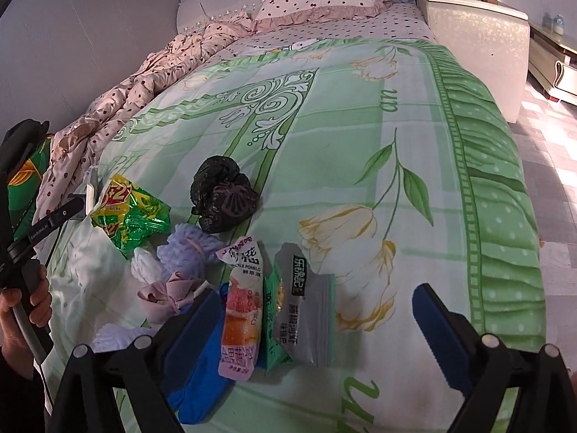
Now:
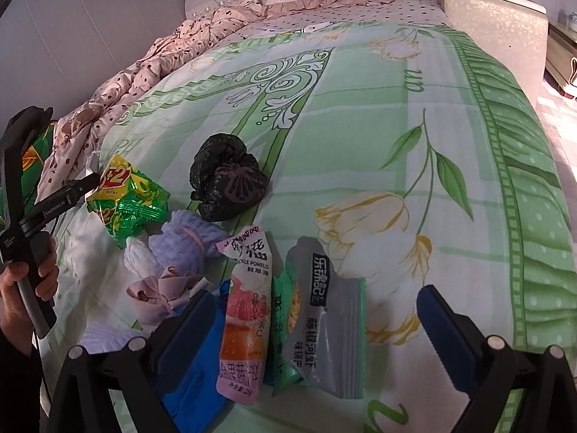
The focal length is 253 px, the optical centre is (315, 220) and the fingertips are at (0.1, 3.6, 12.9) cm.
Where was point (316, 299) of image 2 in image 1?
[296, 290]
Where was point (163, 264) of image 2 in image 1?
[170, 270]
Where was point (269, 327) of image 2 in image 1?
[261, 317]
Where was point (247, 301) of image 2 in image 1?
[243, 297]
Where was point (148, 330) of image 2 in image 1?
[155, 328]
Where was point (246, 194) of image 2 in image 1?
[240, 209]
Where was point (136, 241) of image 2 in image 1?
[143, 251]
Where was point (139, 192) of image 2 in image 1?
[142, 207]
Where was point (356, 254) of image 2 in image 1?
[332, 257]
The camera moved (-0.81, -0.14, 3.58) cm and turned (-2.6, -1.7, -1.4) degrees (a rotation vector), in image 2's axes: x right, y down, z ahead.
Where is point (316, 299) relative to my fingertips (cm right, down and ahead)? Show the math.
Match in image 1: (296, 290)
Lens distortion: small
Without the rotation = (296, 290) rotated by (2.6, 1.7, 1.4) degrees = (302, 277)
Disparity in y = 277 - 299 = -22 px
Pixels from centre = 277 - 220 = 57 px
Depth = (focal length × move down - pixels from centre × move ahead) / disparity = (253 × (-0.14) - 57 × 3.58) / (-22) = (-35.42 - 204.06) / (-22) = -239.48 / (-22) = 10.9 cm
Right of the camera = (x - centre x) × depth / focal length = (316 - 315) × 10.9 / 253 = 0.0 cm
Down from the camera = (y - centre y) × depth / focal length = (299 - 220) × 10.9 / 253 = 3.4 cm
From the fingertips = (right, down, depth) - fingertips = (0.0, 3.4, 10.9) - (0.1, 3.6, 12.9) = (-0.1, -0.2, -2.0) cm
Between the fingers? yes
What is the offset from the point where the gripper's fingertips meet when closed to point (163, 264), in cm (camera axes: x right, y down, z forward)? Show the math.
Match in image 1: (170, 270)
Lens distortion: large, but it has little effect on this depth
Without the rotation = (170, 270) rotated by (2.6, 1.7, 1.4) degrees = (180, 254)
Disparity in x = 180 - 163 = 17 px
Pixels from centre = 180 - 315 = -135 px
Depth = (focal length × move right - pixels from centre × move ahead) / disparity = (253 × (-0.81) - (-135) × 3.58) / 17 = (-204.93 - (-483.3)) / 17 = 278.37 / 17 = 16.4 cm
Right of the camera ≈ -11.5 cm
Down from the camera ≈ 3.3 cm
From the fingertips = (right, down, depth) - fingertips = (-11.5, 3.3, 16.4) - (0.1, 3.6, 12.9) = (-11.6, -0.3, 3.5) cm
Between the fingers? no
